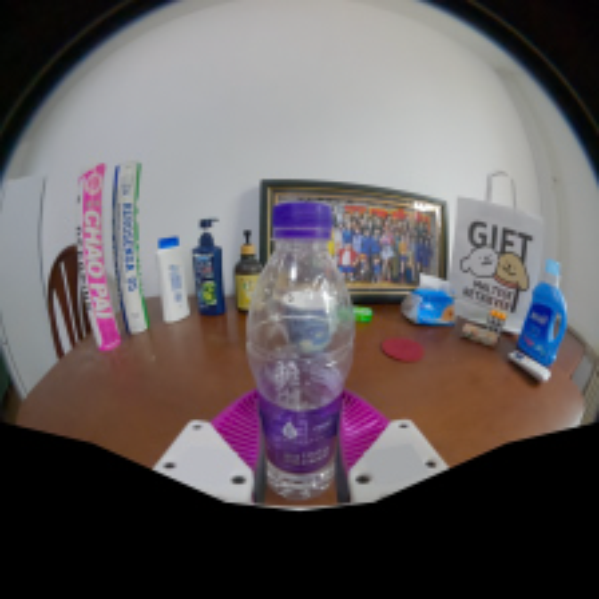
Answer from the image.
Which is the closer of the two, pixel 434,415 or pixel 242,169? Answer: Pixel 434,415.
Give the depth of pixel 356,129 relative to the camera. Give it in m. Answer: Approx. 0.598 meters.
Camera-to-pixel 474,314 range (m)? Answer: Approx. 0.534 meters.
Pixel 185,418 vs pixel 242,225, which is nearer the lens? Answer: Pixel 185,418.
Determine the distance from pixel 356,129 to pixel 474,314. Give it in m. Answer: Approx. 0.679 meters.
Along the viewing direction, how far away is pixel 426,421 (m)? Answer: Approx. 0.246 meters.
